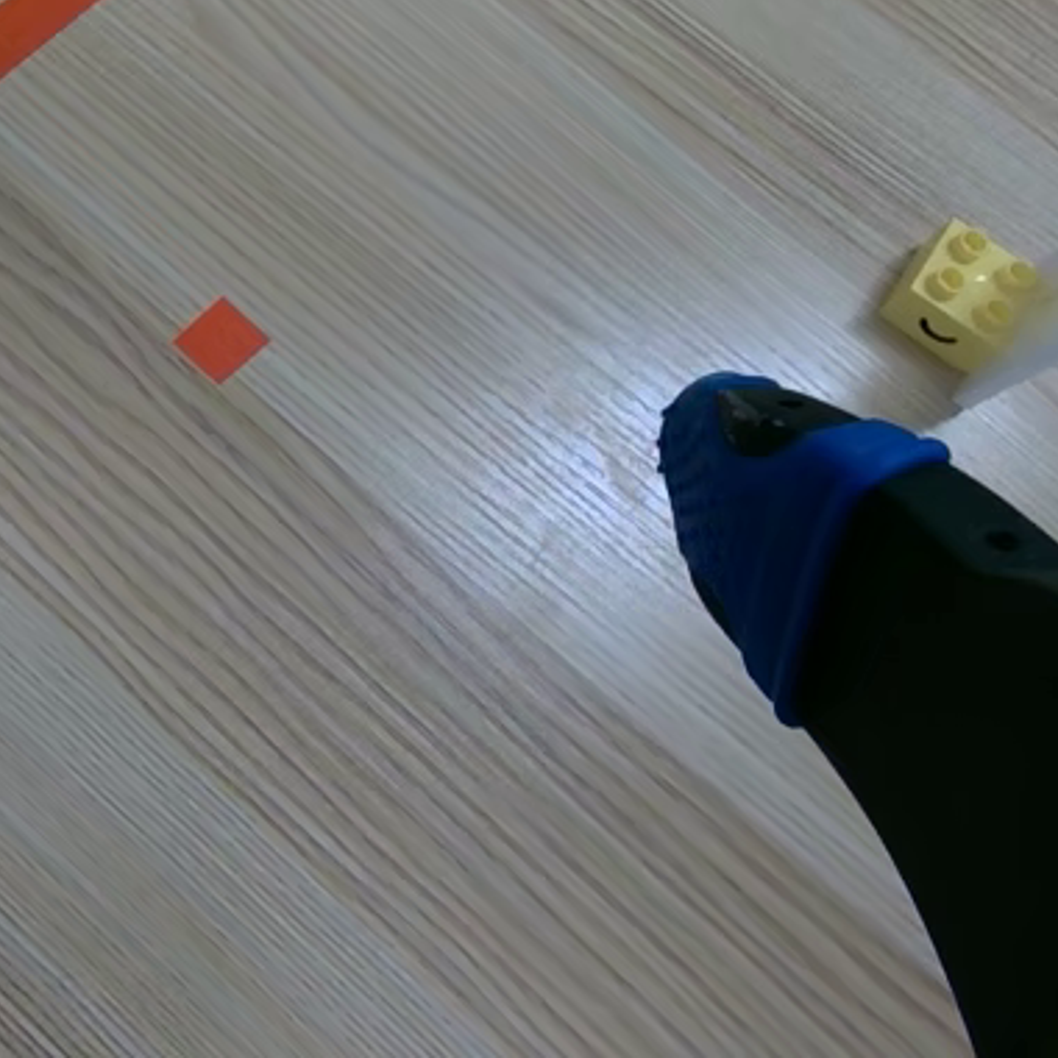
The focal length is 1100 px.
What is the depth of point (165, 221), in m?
0.323
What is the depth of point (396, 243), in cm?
33.2
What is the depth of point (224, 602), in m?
0.290
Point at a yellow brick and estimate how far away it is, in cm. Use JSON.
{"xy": [964, 290], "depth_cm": 33.5}
